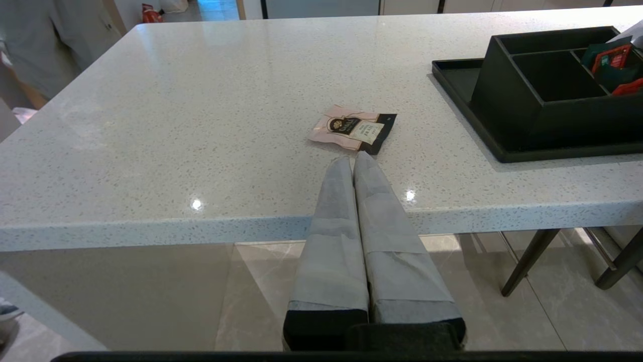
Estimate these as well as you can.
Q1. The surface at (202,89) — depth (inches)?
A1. approx. 19.5 in

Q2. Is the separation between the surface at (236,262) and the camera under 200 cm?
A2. yes

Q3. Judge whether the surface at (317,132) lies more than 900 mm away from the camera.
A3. no

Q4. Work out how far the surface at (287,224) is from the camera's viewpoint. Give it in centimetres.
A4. approx. 31.6 cm

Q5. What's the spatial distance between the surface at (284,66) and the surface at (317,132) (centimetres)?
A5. approx. 21.2 cm

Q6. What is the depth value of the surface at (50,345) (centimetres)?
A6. approx. 111.8 cm

